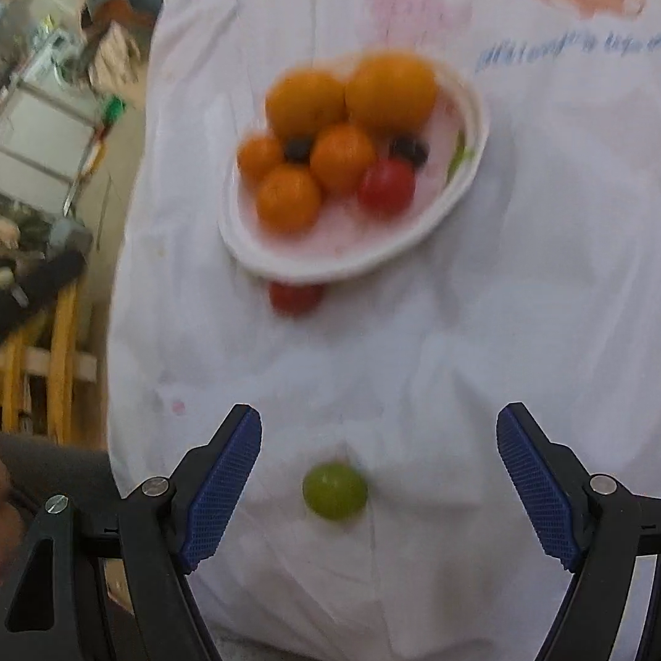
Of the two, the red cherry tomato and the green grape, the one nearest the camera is the green grape.
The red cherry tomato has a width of 3 centimetres.
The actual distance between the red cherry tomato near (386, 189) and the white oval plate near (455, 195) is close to 4 centimetres.
